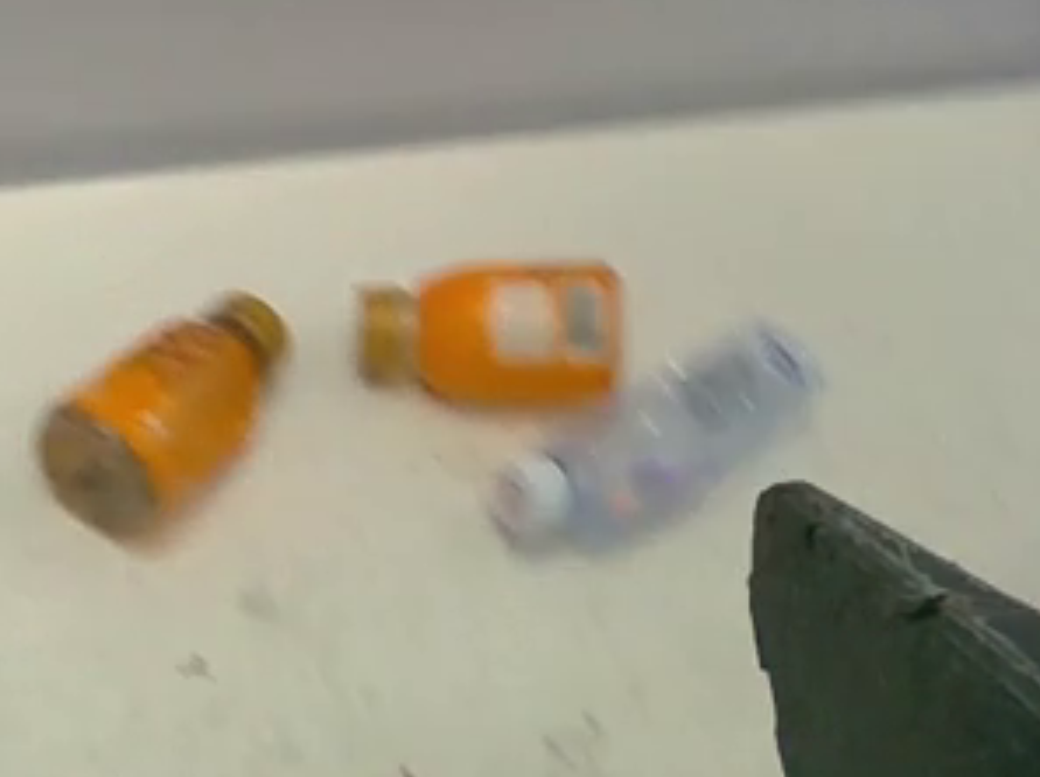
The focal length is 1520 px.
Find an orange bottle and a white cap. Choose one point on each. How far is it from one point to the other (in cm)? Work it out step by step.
Orange bottle: at (505, 330), depth ≈ 66.7 cm
White cap: at (537, 488), depth ≈ 63.0 cm
Gap across the image ≈ 6.6 cm
Depth gap = 66.7 − 63.0 = 3.7 cm
Straight-line distance = √(gap across the image² + depth gap²) = √(6.6² + 3.7²) = 7.6 cm
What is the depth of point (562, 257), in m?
0.782
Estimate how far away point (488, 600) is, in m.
0.636
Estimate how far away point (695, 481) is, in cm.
69.1
